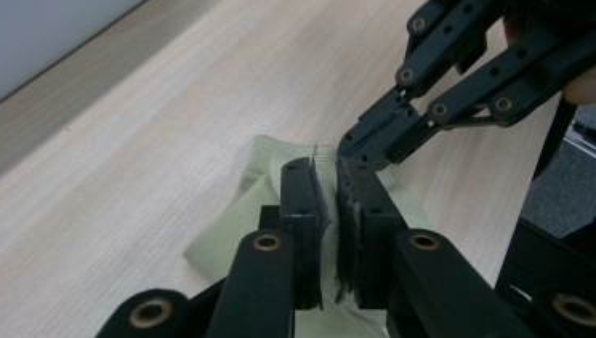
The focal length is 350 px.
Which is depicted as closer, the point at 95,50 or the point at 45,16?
the point at 45,16

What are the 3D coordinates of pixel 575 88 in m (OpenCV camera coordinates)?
(0.102, -0.029, 0.126)

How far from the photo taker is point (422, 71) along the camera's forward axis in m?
0.144

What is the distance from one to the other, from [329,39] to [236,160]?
105 mm

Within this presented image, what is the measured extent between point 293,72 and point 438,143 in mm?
95

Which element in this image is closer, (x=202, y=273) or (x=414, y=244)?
(x=414, y=244)

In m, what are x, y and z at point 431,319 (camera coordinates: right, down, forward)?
(0.020, 0.023, 0.052)

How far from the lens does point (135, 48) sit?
0.639 ft

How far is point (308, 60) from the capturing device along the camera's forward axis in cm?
21.3

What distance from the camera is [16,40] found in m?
0.151

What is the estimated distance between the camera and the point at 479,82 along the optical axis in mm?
132

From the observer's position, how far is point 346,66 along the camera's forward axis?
0.216 meters

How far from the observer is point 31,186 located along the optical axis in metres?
0.155

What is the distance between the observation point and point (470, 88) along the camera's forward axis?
133 mm

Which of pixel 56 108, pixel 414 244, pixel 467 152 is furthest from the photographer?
pixel 467 152

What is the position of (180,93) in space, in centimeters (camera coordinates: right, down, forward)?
(-6.4, -4.1, 18.8)

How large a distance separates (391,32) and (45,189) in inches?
8.69

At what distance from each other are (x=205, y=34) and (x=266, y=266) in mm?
184

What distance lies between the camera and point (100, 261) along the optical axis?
0.148 m

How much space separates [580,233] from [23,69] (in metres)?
0.533

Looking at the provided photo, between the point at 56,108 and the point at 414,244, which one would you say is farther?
the point at 56,108

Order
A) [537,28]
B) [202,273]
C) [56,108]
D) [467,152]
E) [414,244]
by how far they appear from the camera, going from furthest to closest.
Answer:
[467,152]
[56,108]
[202,273]
[537,28]
[414,244]

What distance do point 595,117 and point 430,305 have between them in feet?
4.172
